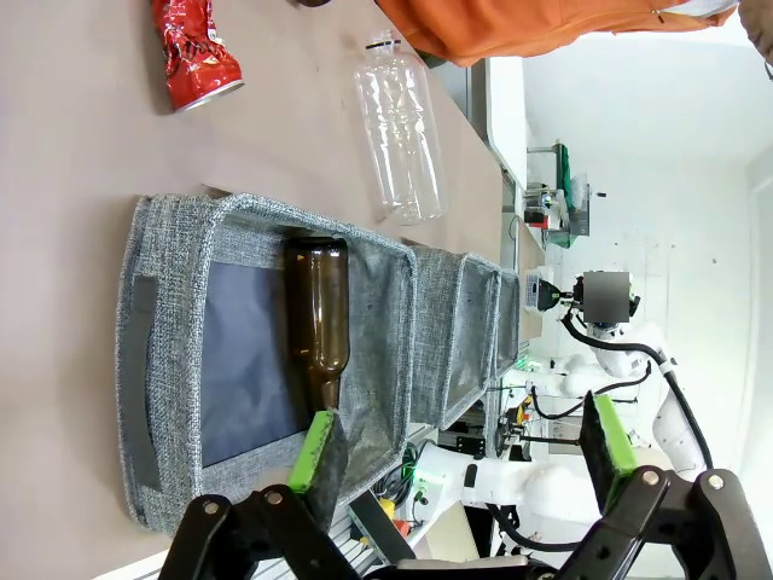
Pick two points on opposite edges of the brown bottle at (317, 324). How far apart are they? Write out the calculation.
Physical size ≈ 5.3 cm
Edges: (289, 325), (348, 323)
Size in the image = √((348 − 289)² + (325 − 323)²) = 59 px
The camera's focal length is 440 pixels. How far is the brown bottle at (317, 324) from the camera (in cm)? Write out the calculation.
Distance = focal length × physical size ÷ size in the image = 440 × 5.3 ÷ 59 = 39.5 cm
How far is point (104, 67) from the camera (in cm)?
20.6
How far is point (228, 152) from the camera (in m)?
0.315
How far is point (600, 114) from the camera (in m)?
2.776
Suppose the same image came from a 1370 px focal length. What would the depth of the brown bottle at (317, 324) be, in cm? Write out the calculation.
Distance = focal length × physical size ÷ size in the image = 1370 × 5.3 ÷ 59 = 123.1 cm
